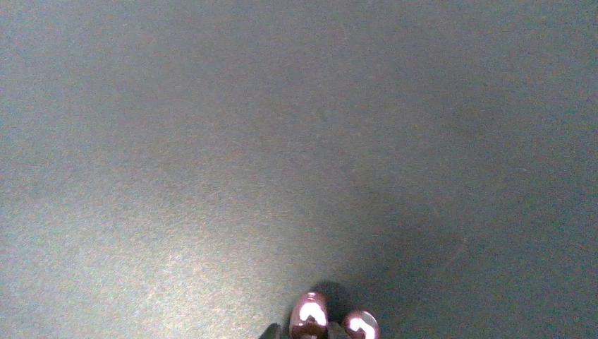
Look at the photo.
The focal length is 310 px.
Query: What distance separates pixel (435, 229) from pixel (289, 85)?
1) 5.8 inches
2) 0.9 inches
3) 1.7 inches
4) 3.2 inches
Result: 4) 3.2 inches
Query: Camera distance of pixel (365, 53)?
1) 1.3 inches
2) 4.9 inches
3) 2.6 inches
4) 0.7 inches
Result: 2) 4.9 inches
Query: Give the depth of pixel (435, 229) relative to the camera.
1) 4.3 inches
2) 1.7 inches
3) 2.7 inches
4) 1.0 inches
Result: 1) 4.3 inches
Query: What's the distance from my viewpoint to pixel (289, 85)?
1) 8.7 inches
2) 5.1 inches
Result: 2) 5.1 inches
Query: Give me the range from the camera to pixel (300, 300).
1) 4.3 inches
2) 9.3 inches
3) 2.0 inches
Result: 1) 4.3 inches
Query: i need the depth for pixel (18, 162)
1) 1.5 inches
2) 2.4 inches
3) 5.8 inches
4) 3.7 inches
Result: 3) 5.8 inches
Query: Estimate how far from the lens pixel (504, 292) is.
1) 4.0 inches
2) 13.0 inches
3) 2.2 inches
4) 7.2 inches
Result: 1) 4.0 inches
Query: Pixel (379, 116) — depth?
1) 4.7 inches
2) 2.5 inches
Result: 1) 4.7 inches
